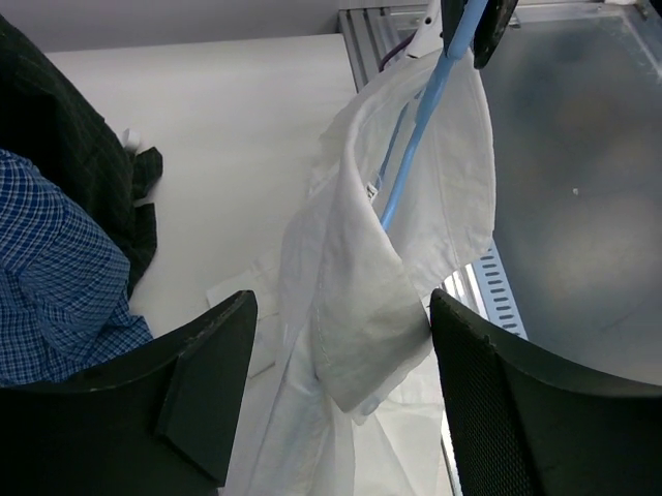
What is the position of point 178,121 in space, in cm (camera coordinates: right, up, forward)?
(-22.7, 18.3, 57.7)

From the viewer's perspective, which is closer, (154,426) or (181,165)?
(154,426)

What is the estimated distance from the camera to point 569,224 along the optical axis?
21.12 inches

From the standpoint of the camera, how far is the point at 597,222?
54.0 cm

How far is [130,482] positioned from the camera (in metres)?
0.069

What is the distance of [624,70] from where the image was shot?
668mm

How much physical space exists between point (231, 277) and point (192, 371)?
0.403 metres

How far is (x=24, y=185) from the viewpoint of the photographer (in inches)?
8.80

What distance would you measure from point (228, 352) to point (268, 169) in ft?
1.508

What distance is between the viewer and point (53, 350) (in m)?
0.405

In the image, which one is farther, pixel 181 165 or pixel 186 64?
pixel 186 64

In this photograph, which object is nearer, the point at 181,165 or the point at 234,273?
the point at 234,273

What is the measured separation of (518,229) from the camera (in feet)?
1.737

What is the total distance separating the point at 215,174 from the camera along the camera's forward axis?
54.2cm

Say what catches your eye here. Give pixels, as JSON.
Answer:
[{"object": "hanger", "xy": [418, 131]}]

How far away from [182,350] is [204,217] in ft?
1.471

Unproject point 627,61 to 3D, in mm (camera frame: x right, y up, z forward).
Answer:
(494, 318, 678)

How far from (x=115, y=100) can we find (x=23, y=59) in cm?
36.5
